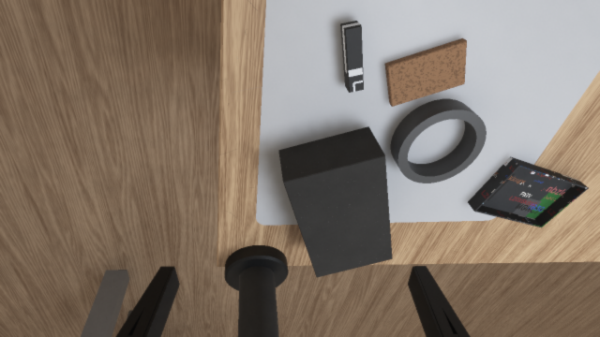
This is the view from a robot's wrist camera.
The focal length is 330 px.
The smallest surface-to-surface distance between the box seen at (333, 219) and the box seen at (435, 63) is 3.2 cm.
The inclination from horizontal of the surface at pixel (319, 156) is 90 degrees.
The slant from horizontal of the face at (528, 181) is 0 degrees.
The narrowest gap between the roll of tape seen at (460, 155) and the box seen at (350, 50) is 7.0 cm.
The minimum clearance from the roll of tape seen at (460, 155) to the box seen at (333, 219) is 2.2 cm.
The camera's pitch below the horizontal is 51 degrees.
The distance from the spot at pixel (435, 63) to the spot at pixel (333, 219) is 18.6 cm.
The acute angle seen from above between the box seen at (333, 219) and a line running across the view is 77 degrees.
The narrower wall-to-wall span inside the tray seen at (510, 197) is 7.8 cm.
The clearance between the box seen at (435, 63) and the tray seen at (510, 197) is 14.6 cm.
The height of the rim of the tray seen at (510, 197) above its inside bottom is 1.6 cm.
